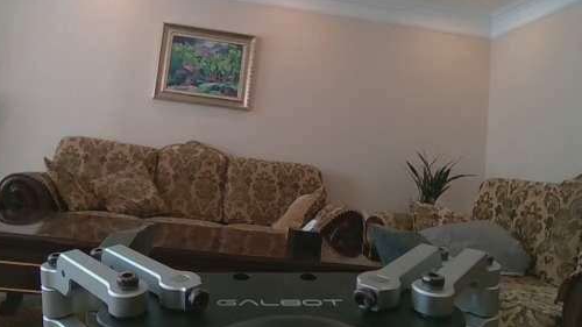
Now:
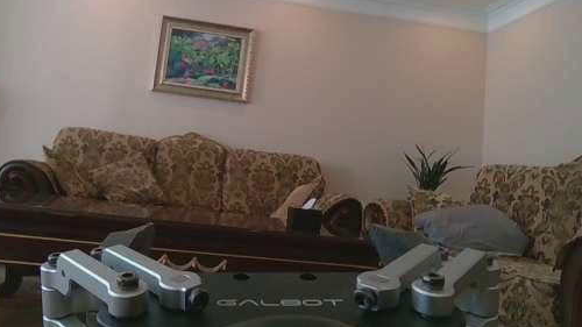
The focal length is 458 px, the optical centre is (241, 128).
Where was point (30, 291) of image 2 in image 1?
[32, 307]
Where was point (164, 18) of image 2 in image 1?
[165, 25]
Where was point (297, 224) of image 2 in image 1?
[297, 246]
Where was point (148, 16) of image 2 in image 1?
[149, 23]
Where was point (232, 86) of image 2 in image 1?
[233, 94]
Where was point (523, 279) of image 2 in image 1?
[524, 309]
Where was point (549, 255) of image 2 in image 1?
[551, 275]
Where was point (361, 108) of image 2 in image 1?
[363, 116]
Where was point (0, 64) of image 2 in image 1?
[1, 72]
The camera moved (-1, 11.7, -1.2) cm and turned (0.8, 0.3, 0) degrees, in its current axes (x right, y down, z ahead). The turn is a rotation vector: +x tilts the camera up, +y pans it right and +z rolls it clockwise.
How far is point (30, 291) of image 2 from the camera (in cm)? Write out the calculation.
Match in image 1: (32, 307)
Lens distortion: small
Without the rotation = (32, 307) rotated by (-0.8, -0.3, 0) degrees = (28, 315)
Parallax in y = 315 - 291 = 24 px
Pixels from centre = 315 - 128 = 187 px
Depth = (focal length * move down - pixels from centre * move ahead) / parallax = (458 * 11.7 - 187 * (-1.2)) / 24 = (5358.6 - (-224.4)) / 24 = 5583 / 24 = 232.6 cm
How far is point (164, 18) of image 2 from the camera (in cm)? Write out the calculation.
Match in image 1: (165, 25)
Lens distortion: small
Without the rotation = (165, 25) rotated by (-0.8, -0.3, 0) degrees = (163, 32)
Parallax in y = 32 - 18 = 14 px
Pixels from centre = 32 - 128 = -96 px
Depth = (focal length * move down - pixels from centre * move ahead) / parallax = (458 * 11.7 - (-96) * (-1.2)) / 14 = (5358.6 - 115.2) / 14 = 5243.4 / 14 = 374.5 cm
